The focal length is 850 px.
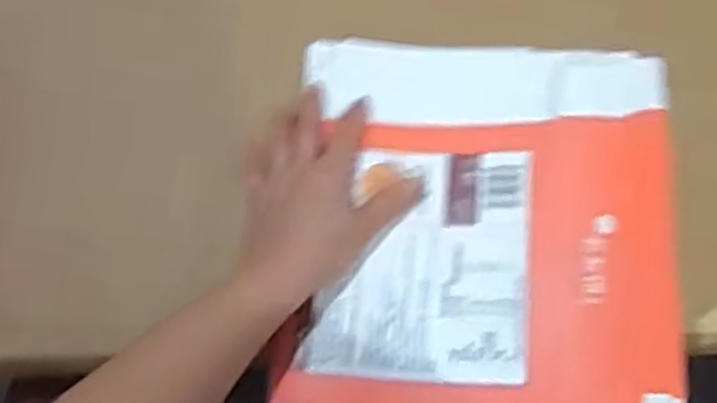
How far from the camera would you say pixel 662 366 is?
524 mm

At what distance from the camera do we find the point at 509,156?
0.575m

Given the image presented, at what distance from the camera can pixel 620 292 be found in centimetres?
52.7

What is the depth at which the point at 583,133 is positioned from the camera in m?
0.573

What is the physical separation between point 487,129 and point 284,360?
210mm

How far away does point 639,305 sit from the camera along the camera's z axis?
0.529m

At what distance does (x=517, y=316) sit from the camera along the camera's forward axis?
530mm

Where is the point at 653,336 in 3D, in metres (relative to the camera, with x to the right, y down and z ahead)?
(0.185, 0.085, 0.527)

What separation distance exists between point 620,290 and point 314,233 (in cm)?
19.5

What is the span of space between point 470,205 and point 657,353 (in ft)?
0.496

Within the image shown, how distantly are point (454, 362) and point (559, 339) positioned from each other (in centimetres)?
6.5

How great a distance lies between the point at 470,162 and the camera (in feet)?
1.899

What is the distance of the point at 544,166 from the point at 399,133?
0.101 meters

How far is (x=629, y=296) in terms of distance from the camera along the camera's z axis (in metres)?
0.528

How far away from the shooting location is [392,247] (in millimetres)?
560

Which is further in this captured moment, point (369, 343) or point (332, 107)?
point (332, 107)

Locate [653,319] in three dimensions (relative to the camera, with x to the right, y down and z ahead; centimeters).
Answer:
(18.6, 7.4, 53.1)

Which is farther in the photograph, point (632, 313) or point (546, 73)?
point (546, 73)

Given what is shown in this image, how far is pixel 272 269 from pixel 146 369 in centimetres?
10.6

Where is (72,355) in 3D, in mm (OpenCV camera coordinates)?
(-203, 109, 595)

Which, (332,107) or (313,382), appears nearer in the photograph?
(313,382)
